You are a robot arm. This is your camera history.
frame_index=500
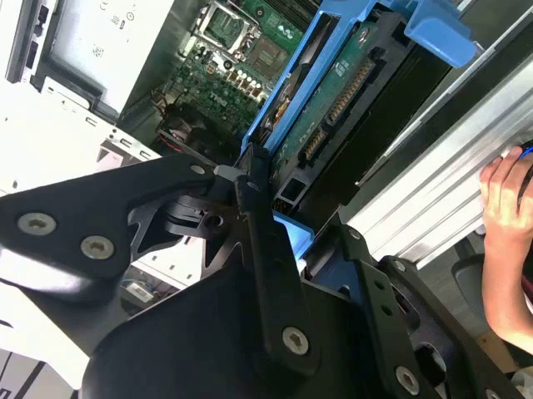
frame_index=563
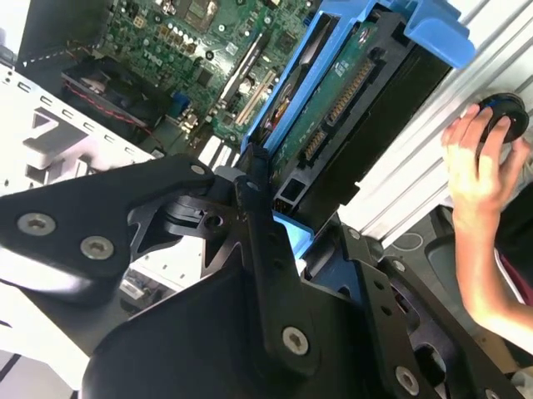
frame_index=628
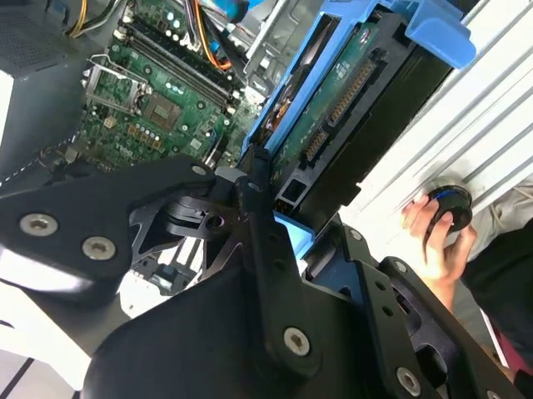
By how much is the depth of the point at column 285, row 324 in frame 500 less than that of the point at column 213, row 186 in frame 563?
5 centimeters.
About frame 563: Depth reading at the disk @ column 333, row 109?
11 centimeters.
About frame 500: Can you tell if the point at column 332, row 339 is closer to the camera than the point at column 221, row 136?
Yes.
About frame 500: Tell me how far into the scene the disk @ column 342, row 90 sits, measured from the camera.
11 centimeters.
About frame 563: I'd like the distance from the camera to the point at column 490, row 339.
185 centimeters.
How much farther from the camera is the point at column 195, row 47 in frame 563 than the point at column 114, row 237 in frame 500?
35 centimeters.
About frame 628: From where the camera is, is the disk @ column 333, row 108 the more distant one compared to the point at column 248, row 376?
Yes.
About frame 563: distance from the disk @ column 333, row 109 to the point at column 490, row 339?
229 centimeters.
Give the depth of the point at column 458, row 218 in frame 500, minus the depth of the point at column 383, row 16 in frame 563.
45 centimeters.
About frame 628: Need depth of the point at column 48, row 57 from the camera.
33 centimeters.
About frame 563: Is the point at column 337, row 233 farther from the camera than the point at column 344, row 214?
No.
